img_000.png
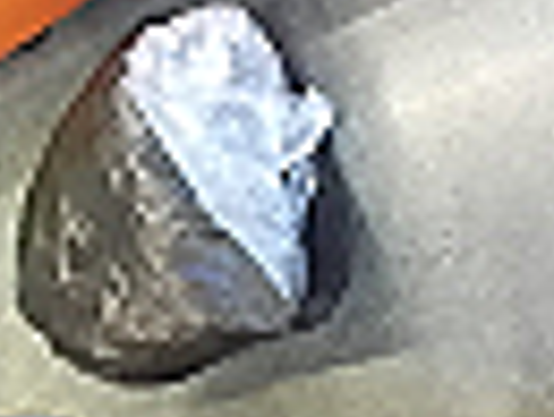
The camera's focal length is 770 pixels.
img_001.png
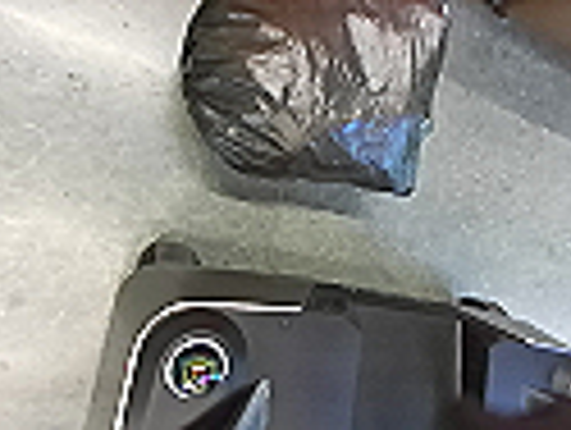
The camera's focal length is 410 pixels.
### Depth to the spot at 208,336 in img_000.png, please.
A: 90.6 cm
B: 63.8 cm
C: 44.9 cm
B: 63.8 cm

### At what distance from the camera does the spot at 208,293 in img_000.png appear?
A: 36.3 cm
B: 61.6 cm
B: 61.6 cm

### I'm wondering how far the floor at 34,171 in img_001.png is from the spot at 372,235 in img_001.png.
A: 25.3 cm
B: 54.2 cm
B: 54.2 cm

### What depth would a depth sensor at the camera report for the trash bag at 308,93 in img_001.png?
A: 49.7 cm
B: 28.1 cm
A: 49.7 cm

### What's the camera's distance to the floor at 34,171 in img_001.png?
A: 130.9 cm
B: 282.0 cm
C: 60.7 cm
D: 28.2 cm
C: 60.7 cm

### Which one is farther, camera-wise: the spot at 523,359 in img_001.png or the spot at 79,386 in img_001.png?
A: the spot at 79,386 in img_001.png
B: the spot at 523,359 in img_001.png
A: the spot at 79,386 in img_001.png

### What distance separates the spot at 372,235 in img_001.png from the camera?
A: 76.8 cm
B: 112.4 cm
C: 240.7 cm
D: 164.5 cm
A: 76.8 cm

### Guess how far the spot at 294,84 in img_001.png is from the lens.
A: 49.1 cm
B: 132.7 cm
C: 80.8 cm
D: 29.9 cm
A: 49.1 cm

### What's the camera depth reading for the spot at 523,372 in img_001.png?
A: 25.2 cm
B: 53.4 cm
B: 53.4 cm

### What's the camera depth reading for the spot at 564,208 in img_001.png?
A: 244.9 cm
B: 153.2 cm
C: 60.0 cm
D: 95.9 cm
D: 95.9 cm

